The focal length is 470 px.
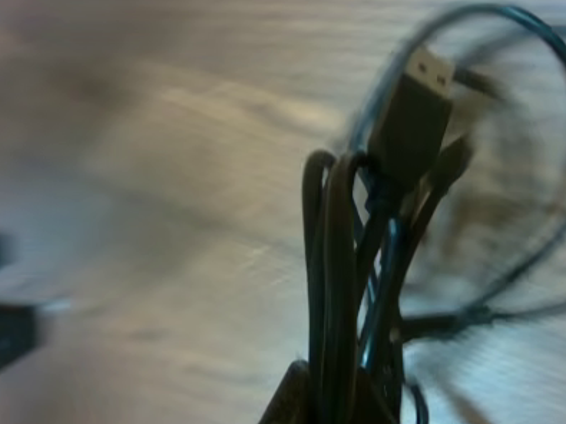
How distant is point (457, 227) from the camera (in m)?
0.21

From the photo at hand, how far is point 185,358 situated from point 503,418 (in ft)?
0.63

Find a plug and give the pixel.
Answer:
[420,79]

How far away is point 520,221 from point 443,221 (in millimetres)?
34

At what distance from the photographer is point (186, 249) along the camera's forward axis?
281mm

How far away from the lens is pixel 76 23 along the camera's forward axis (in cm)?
27.8

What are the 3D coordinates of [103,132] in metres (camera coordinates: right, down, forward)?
(-0.104, -0.047, 0.288)

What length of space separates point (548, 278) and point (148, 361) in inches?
9.89

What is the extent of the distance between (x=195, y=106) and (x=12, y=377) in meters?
0.28

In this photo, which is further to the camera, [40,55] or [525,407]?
[40,55]

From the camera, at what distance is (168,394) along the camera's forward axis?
31.9cm

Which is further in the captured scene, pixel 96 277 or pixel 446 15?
pixel 96 277

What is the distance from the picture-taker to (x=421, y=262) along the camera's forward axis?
0.22 m

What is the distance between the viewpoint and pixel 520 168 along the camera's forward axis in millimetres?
189

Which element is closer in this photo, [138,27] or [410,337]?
[410,337]

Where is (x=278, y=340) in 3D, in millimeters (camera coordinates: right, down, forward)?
(-2, 73, 268)

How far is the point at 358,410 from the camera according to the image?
0.07 metres

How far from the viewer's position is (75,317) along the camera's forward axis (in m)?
0.34
